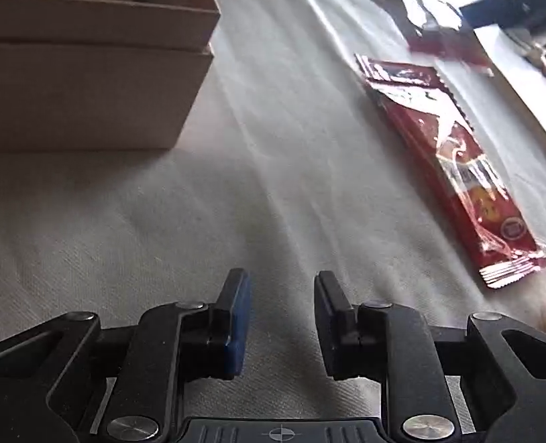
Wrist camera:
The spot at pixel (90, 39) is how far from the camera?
The spot at pixel (90, 39) sits 14.2 cm from the camera.

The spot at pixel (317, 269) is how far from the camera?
The spot at pixel (317, 269) sits 19.6 cm from the camera.

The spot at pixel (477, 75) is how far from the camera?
The spot at pixel (477, 75) sits 38.4 cm from the camera.

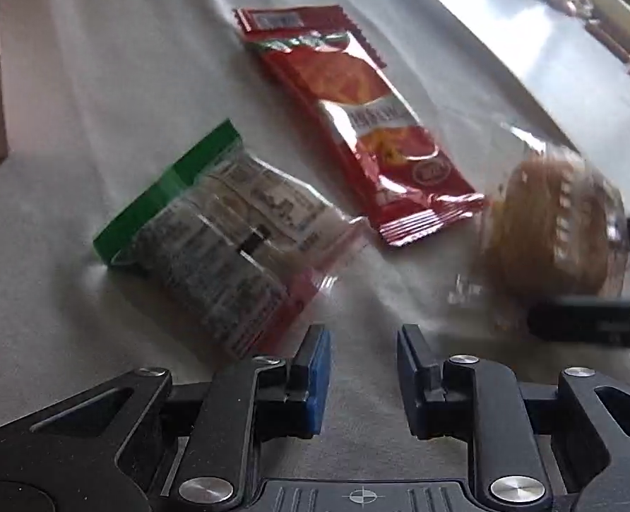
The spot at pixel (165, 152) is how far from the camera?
The spot at pixel (165, 152) sits 20.7 cm from the camera.

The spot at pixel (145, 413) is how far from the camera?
The spot at pixel (145, 413) sits 8.3 cm from the camera.

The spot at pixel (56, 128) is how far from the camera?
The spot at pixel (56, 128) sits 19.5 cm from the camera.

